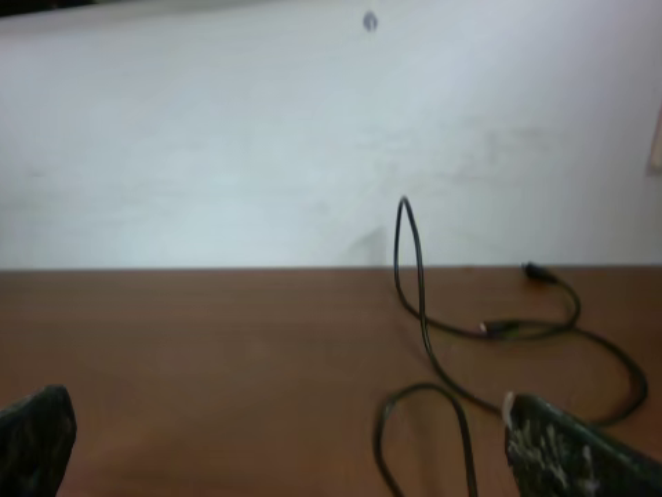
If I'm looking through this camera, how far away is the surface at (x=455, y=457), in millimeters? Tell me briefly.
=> The range from the camera to the surface at (x=455, y=457) is 378 mm.
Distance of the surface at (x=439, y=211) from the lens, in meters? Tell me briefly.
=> From the viewpoint of this photo, the surface at (x=439, y=211) is 0.645 m away.
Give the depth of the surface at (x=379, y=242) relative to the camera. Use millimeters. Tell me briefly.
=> The camera sees the surface at (x=379, y=242) at a depth of 672 mm.
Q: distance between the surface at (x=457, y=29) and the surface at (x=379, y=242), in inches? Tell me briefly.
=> The Euclidean distance from the surface at (x=457, y=29) to the surface at (x=379, y=242) measures 11.5 in.
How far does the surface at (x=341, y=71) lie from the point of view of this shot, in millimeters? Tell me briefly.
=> From the lens, the surface at (x=341, y=71) is about 575 mm away.
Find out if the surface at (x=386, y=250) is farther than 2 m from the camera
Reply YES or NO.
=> NO
